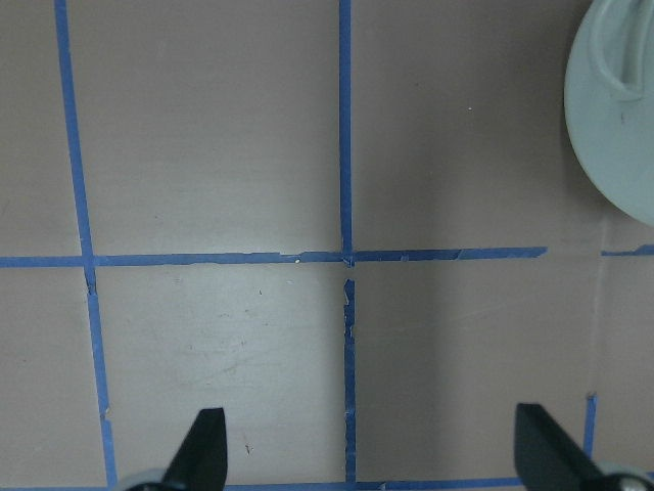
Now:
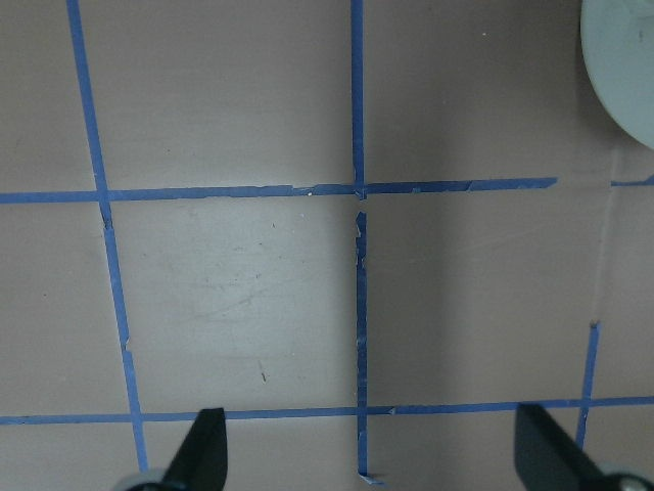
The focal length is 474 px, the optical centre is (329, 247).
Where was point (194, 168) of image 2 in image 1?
[181, 234]
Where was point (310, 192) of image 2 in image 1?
[297, 259]
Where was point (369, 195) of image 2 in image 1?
[357, 263]
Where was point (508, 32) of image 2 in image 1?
[493, 106]
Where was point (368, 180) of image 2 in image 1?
[356, 248]
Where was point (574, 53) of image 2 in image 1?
[559, 127]
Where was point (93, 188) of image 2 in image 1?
[78, 253]
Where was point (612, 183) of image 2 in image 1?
[602, 253]
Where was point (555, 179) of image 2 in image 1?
[545, 248]
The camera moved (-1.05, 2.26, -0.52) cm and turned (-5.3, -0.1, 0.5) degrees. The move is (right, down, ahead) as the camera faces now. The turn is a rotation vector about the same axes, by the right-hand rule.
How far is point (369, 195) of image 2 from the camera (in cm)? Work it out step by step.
Match in image 1: (357, 263)
Lens distortion: small
With the camera's turn undone = (357, 263) rotated by (5.3, 0.1, -0.5) degrees = (358, 219)
Parallax in y = 219 - 195 = 24 px
Pixels from centre = 219 - 247 = -28 px
Depth = (focal length * move down - pixels from centre * move ahead) / parallax = (474 * 2.26 - (-28) * (-0.52)) / 24 = (1071.24 - 14.56) / 24 = 1056.68 / 24 = 44.0 cm
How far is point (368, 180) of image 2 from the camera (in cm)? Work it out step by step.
Match in image 1: (356, 248)
Lens distortion: small
With the camera's turn undone = (356, 248) rotated by (5.3, 0.1, -0.5) degrees = (357, 204)
Parallax in y = 204 - 180 = 24 px
Pixels from centre = 204 - 247 = -43 px
Depth = (focal length * move down - pixels from centre * move ahead) / parallax = (474 * 2.26 - (-43) * (-0.52)) / 24 = (1071.24 - 22.36) / 24 = 1048.88 / 24 = 43.7 cm
